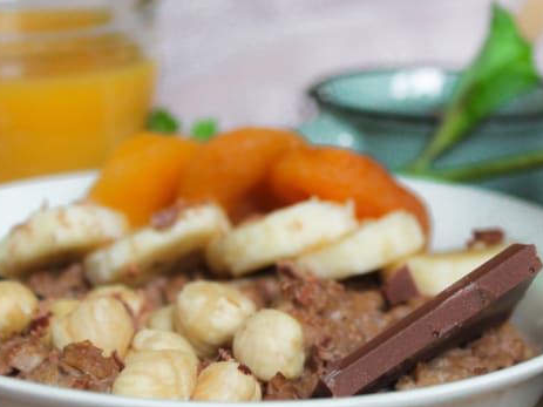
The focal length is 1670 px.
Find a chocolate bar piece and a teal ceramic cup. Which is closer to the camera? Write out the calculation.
Chocolate bar piece: pixel (438, 324), depth: about 32.3 cm
Teal ceramic cup: pixel (416, 115), depth: about 46.5 cm
Compare the depths: 32.3 < 46.5
Answer: chocolate bar piece
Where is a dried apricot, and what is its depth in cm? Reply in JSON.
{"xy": [343, 182], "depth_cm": 37.1}
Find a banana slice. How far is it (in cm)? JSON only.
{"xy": [279, 236], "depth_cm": 36.2}
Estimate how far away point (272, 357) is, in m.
0.329
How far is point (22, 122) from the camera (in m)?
0.495
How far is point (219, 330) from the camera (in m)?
0.340
